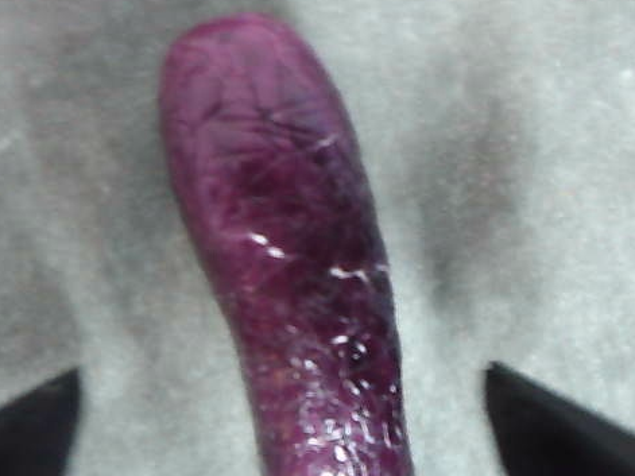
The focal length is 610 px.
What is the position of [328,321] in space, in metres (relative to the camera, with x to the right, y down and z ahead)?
(0.002, 0.016, 0.118)

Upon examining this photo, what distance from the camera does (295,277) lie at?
0.115 metres

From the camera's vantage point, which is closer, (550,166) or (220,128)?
(220,128)

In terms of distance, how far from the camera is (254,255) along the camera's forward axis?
0.374 ft

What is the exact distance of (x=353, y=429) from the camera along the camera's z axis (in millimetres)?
121

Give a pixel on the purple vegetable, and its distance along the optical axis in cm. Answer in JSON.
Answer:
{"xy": [302, 301], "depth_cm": 11.6}

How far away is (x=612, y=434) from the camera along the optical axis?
99 millimetres

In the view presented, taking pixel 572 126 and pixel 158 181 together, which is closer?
pixel 158 181

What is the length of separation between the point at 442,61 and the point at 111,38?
0.266 feet

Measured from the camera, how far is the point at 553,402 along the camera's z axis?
4.38 inches

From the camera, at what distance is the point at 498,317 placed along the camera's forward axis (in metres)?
0.164

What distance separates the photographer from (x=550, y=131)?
0.544 ft

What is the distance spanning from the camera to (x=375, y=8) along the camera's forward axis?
0.154m

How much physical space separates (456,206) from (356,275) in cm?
5.1

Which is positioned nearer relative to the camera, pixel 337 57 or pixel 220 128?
pixel 220 128

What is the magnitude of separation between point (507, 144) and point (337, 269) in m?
0.071

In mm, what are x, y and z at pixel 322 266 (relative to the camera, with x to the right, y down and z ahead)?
(1, 5, 117)

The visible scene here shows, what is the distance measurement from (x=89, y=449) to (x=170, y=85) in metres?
0.088
